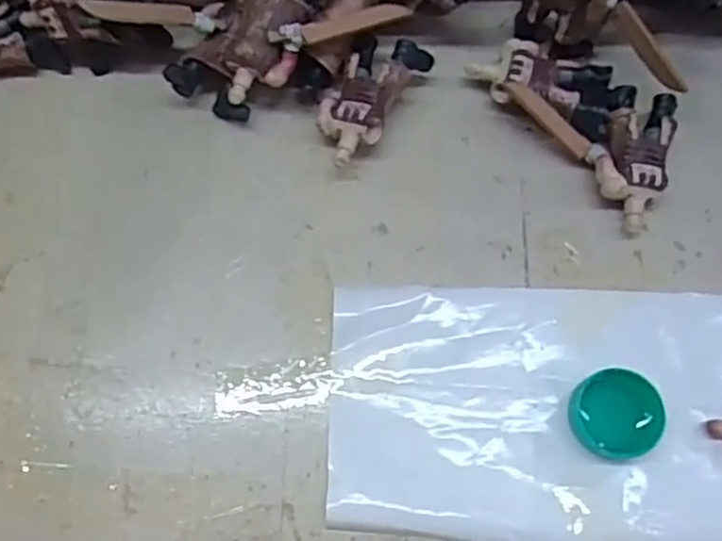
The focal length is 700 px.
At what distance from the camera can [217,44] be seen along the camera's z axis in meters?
0.297

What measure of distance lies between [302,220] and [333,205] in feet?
0.048

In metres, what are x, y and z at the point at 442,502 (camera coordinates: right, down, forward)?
(0.030, 0.085, 0.257)

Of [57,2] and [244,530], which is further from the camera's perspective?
[57,2]

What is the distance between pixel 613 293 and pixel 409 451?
10.5 centimetres

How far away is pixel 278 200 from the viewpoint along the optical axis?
296mm

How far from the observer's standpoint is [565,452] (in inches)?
10.48

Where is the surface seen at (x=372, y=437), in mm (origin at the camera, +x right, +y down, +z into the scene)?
(4, 63, 264)

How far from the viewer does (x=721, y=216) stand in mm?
295

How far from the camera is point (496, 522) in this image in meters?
0.257

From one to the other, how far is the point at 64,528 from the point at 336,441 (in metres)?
0.106

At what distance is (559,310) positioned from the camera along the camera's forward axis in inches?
11.15

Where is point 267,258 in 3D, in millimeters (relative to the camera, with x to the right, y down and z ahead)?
(-39, -5, 288)

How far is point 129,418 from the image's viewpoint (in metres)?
0.266

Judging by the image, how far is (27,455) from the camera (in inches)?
10.33

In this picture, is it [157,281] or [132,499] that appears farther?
[157,281]

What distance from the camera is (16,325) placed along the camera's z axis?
0.278m

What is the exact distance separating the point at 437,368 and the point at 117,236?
0.144 metres

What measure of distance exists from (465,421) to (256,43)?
0.565 feet

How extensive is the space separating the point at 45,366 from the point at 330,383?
11.4cm
